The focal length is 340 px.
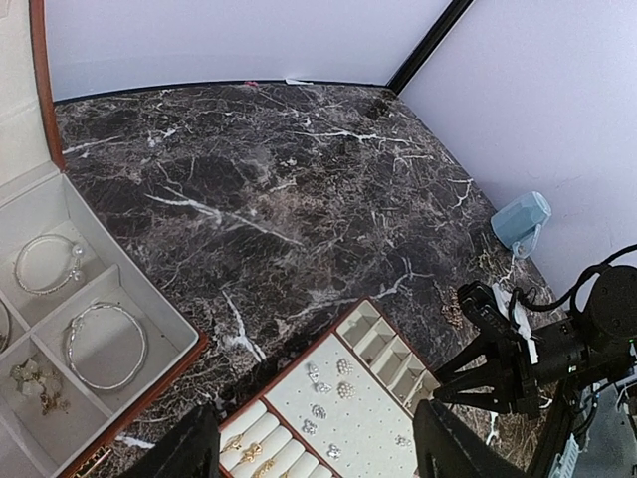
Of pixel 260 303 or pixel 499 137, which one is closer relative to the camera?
pixel 260 303

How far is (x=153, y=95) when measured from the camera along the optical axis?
1.265 feet

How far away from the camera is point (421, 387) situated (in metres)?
0.30

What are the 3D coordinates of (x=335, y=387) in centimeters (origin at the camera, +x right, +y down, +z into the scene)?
(2.1, 12.2, 26.4)

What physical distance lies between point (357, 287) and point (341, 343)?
0.288ft

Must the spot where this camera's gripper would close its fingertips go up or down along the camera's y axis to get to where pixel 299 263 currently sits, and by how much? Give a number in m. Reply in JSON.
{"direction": "up", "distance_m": 0.031}

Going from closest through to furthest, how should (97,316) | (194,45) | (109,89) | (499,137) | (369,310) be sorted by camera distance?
(97,316) < (369,310) < (109,89) < (194,45) < (499,137)

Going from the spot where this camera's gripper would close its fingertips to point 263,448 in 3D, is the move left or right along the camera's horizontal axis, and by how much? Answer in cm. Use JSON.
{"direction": "left", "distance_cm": 3.6}

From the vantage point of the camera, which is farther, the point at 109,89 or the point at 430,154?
the point at 430,154

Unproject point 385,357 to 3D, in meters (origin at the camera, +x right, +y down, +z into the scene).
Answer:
(0.071, 0.110, 0.305)

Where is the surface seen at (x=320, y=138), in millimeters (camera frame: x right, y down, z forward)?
(16, -150, 491)

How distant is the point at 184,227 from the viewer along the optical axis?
0.31m

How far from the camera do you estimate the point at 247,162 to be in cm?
39.4

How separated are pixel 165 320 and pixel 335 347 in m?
0.15

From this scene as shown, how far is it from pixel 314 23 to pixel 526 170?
549 mm

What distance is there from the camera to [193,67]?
438 mm

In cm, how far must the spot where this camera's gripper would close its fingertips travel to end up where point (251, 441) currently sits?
15.6

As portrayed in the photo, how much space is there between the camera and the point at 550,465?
0.34m

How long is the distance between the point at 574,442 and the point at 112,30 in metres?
0.92

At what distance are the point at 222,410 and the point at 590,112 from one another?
81.0 centimetres

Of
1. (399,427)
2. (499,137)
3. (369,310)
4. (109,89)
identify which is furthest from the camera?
(499,137)

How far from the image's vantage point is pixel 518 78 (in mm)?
602

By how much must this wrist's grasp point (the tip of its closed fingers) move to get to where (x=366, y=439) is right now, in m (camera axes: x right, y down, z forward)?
(0.045, 0.111, 0.156)

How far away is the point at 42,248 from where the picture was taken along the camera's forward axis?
223mm

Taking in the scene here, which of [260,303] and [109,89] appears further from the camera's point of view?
[109,89]

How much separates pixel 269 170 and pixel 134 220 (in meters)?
0.17

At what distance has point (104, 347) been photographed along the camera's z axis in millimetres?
213
